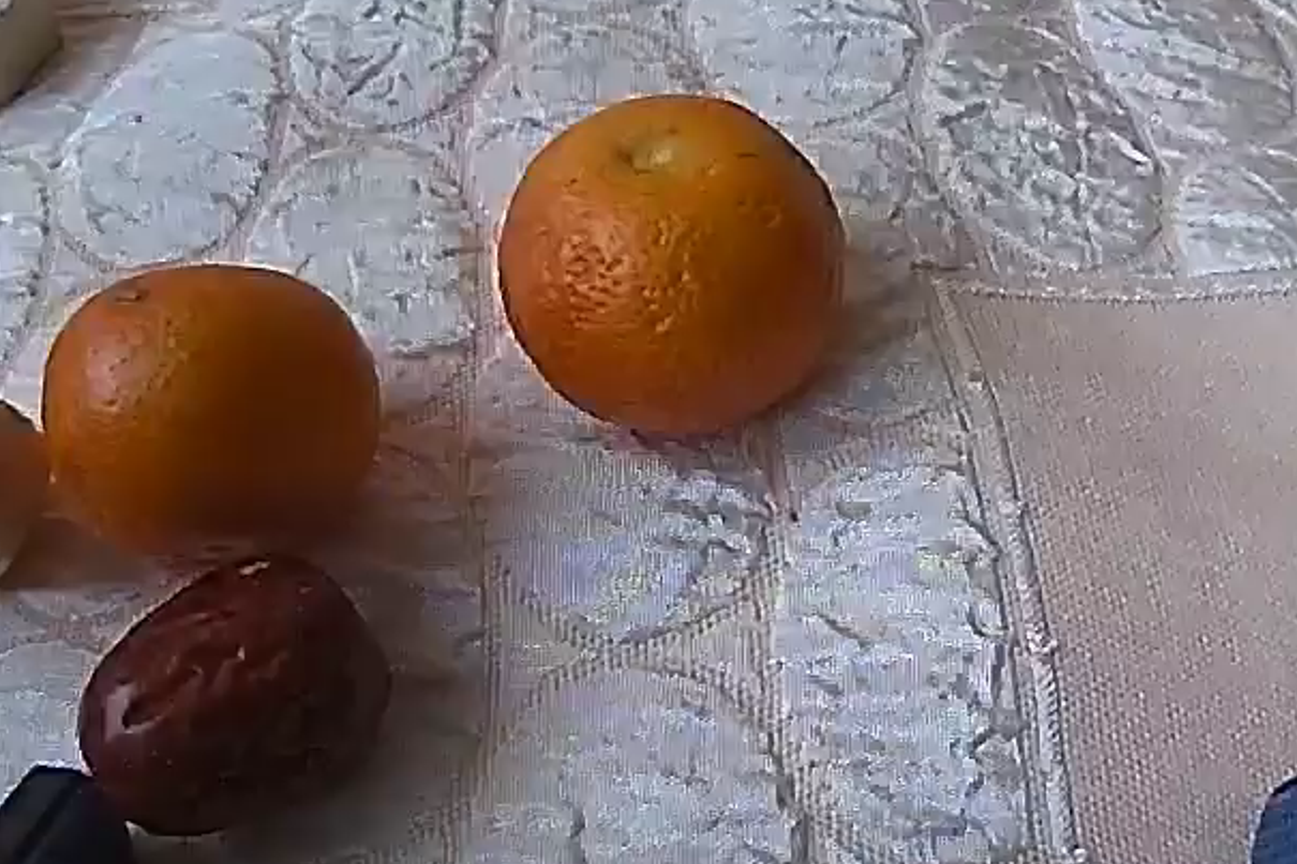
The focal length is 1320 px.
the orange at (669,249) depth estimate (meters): 0.118
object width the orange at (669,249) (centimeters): 3.3
